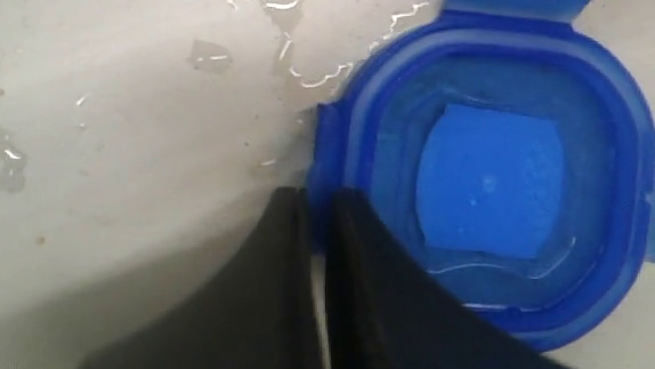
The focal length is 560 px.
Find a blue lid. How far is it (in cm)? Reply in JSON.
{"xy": [494, 135], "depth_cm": 13.9}
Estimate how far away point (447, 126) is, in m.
0.138
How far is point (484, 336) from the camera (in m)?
0.065
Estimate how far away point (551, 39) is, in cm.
13.7
